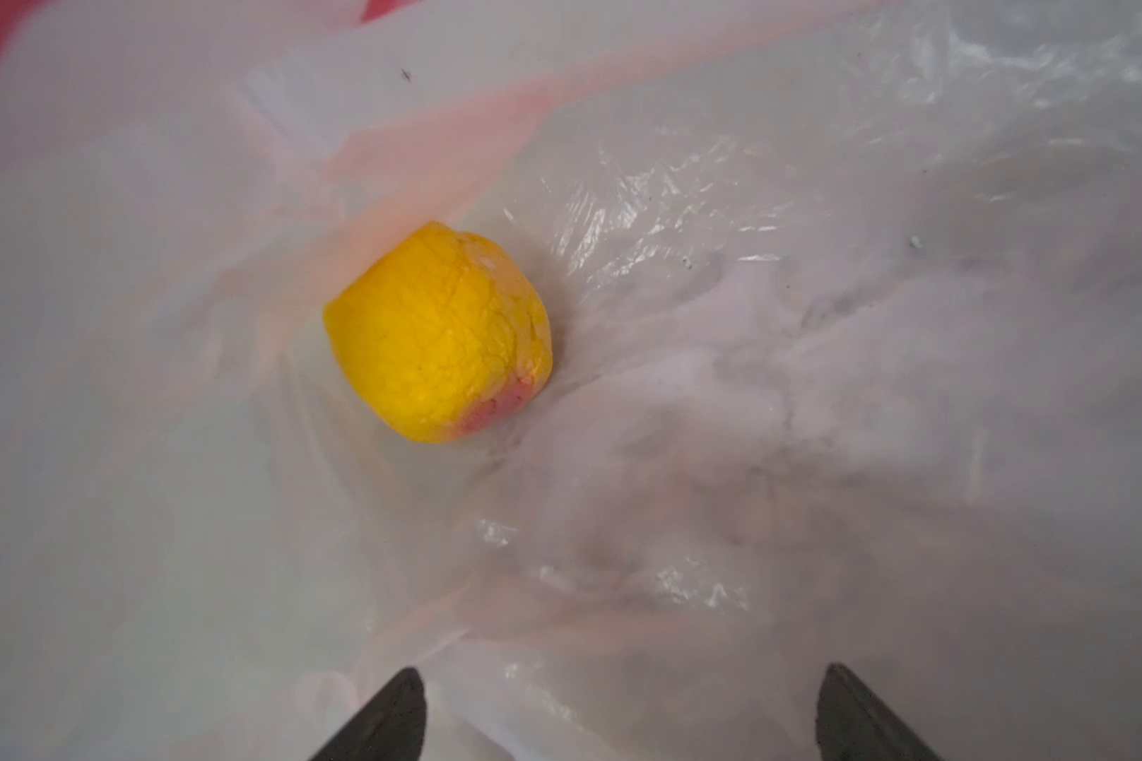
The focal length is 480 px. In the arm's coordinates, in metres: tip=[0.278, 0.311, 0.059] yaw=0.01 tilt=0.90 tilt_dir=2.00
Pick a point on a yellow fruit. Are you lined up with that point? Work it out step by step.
Yellow fruit: pixel (440, 335)
Spot straight below the gripper: (683, 664)
Error right in the picture ≈ -0.046 m
Error up in the picture ≈ 0.078 m
Picture right, in the arm's axes = (cos(yaw), sin(yaw)) = (cos(0.01), sin(0.01)) = (1.000, 0.010)
Picture up, in the arm's axes = (-sin(yaw), cos(yaw)) = (-0.010, 1.000)
Move = error right × picture right + error up × picture up = -0.046 × (1.000, 0.010) + 0.078 × (-0.010, 1.000) = (-0.047, 0.078) m
Goal = tip + move = (0.278, 0.311) + (-0.047, 0.078) = (0.231, 0.389) m
Distance to move = √((-0.047)² + 0.078²) = 0.091 m
Lined up (within 0.02 m)? 0.091 ≥ 0.02, so no
